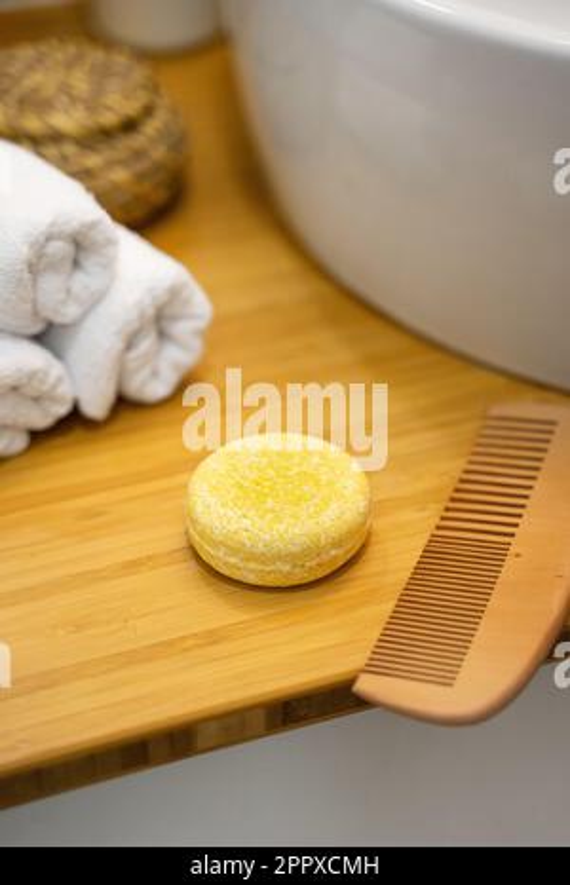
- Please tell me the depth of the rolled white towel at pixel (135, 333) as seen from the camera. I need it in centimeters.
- 77.6 cm
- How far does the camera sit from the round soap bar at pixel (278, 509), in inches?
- 27.8 in
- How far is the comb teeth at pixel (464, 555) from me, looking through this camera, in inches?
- 28.4 in
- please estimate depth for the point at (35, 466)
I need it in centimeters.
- 77.6 cm
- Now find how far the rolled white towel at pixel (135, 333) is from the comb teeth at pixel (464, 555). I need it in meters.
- 0.158 m
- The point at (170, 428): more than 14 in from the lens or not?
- yes
